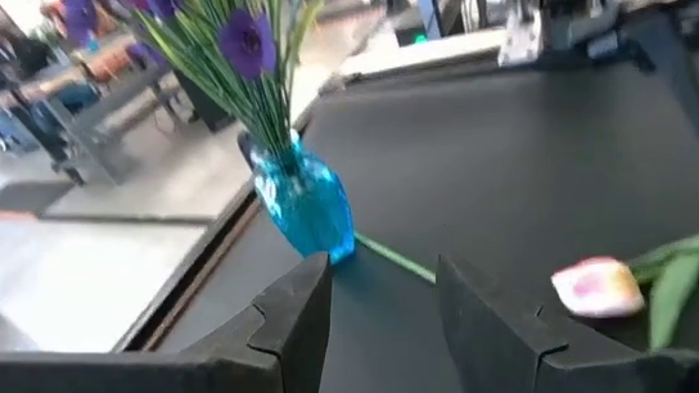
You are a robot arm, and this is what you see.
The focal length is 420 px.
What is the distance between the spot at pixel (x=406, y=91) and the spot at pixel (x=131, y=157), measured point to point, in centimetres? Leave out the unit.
363.6

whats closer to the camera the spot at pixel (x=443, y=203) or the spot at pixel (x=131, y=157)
spot at pixel (x=443, y=203)

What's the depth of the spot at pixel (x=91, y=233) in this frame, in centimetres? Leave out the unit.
281.7

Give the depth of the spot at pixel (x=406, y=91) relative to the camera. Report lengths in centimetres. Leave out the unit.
62.4

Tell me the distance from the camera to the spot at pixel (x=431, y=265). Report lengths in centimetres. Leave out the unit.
35.5

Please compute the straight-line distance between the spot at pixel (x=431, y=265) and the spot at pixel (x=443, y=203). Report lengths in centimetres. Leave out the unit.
7.8

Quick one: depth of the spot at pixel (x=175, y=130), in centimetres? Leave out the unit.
379.0

